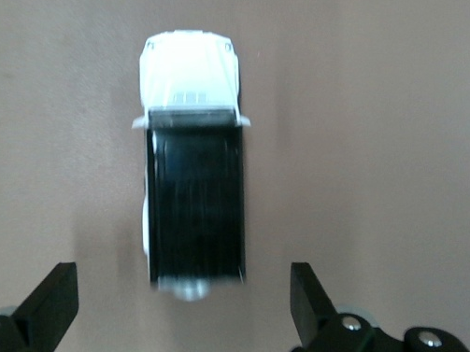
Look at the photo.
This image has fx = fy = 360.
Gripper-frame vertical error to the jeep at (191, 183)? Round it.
Move 4 cm up.
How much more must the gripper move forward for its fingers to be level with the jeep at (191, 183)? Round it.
Still 1 cm.
